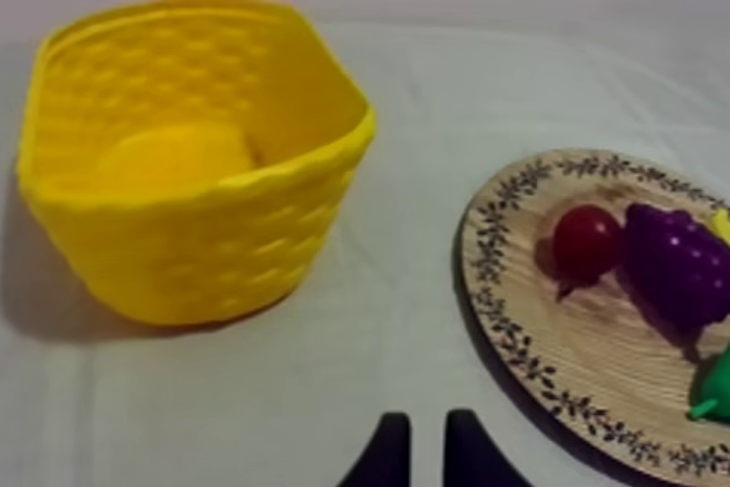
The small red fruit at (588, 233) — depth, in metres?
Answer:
0.386 m
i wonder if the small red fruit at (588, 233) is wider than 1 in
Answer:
Yes
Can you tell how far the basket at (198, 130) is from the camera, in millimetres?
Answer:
443 mm
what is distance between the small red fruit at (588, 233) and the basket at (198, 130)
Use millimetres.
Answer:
310 mm
